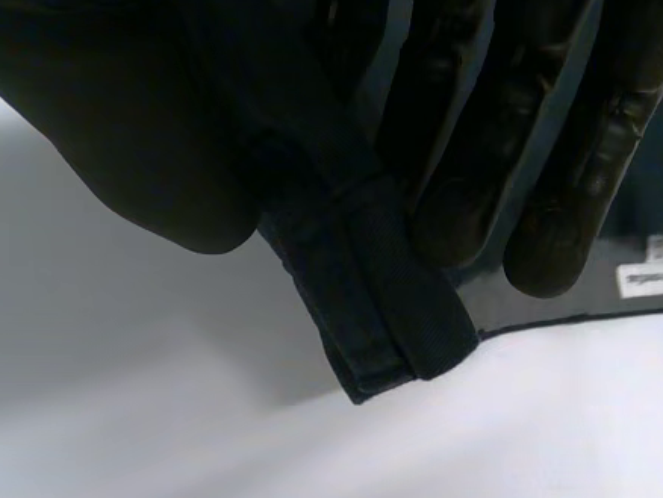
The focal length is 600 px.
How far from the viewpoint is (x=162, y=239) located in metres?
0.195

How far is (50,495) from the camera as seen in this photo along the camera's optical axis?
168 mm

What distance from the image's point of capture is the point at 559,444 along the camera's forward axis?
0.844 ft

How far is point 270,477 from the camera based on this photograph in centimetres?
19.6

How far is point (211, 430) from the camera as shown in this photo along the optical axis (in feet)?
0.625

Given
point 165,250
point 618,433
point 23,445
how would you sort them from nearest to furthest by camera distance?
point 23,445
point 165,250
point 618,433

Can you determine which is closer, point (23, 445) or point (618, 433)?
point (23, 445)

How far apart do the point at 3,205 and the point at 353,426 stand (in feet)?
0.436

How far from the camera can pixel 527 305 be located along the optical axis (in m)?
0.257

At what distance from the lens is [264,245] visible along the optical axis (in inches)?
8.24

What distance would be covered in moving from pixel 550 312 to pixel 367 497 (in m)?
0.119

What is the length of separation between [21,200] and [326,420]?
119 millimetres

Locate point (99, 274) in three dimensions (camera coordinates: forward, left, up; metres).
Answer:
(0.184, 0.070, -0.008)

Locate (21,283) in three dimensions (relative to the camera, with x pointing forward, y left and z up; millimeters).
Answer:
(174, 88, -10)

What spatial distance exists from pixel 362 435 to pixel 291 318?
0.165 ft

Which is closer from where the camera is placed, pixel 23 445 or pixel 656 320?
pixel 23 445

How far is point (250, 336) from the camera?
0.662 feet

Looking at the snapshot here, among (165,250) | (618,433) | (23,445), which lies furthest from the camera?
(618,433)

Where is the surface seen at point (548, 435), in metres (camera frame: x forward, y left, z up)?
(0.255, -0.096, -0.083)

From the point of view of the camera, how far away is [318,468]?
0.670ft

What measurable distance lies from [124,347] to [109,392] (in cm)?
1.4

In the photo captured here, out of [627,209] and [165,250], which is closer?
[165,250]

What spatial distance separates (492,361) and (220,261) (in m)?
0.123
